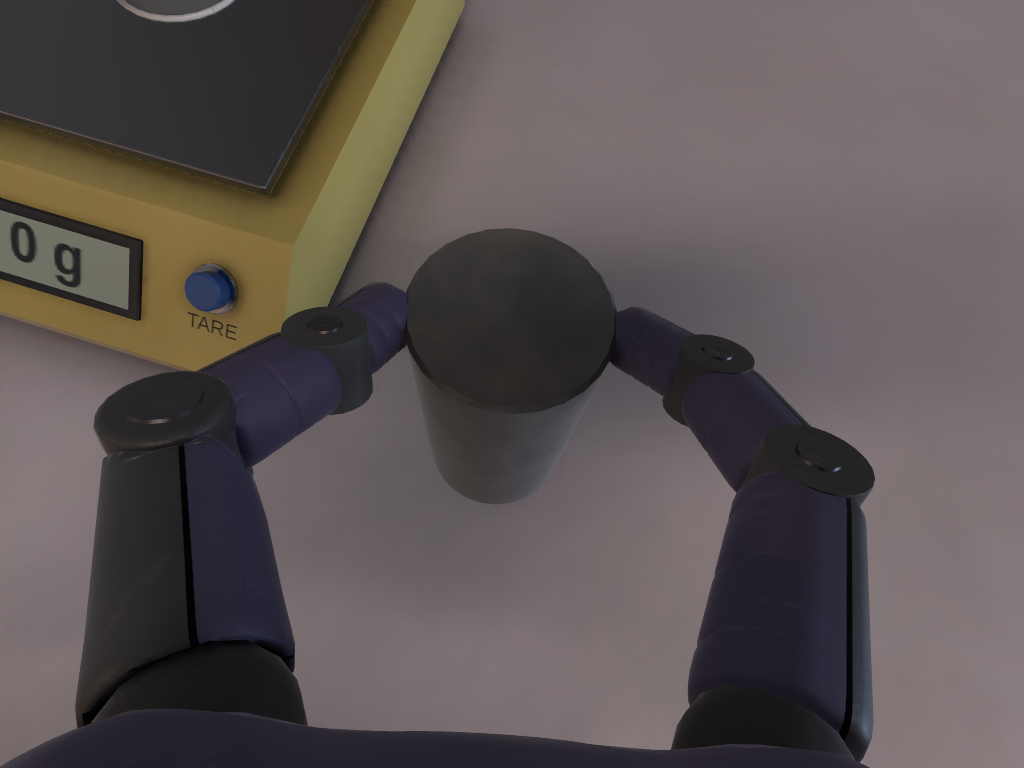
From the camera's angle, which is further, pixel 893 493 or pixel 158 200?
pixel 893 493

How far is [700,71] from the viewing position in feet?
1.219

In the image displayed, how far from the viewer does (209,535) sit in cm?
6.5

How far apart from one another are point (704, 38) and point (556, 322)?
1.210 feet

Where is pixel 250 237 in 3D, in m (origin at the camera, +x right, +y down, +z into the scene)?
(-0.119, -0.067, 0.240)

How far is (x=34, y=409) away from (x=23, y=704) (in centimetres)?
14.0

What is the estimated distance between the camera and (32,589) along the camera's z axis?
0.824 ft

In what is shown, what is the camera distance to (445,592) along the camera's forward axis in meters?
0.260

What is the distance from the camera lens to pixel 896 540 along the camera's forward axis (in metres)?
0.279

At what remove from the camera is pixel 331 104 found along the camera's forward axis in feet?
0.866

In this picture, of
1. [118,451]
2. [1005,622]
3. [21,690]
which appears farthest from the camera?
[1005,622]

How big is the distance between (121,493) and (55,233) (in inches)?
10.19

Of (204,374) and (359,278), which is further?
(359,278)

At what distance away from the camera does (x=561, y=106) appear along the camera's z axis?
35.6 centimetres

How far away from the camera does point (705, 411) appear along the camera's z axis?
0.350ft

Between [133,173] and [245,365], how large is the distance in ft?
0.724

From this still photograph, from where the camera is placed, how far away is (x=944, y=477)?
11.43 inches

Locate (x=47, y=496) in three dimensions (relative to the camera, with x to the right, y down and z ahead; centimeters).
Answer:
(-23.3, 5.6, 26.4)

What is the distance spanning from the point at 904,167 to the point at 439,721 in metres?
0.437

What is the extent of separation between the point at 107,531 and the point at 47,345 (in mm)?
303

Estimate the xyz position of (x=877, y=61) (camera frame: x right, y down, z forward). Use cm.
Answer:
(26.5, -23.4, 38.3)

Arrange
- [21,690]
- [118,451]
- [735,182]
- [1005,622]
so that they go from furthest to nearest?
[735,182] > [1005,622] > [21,690] > [118,451]
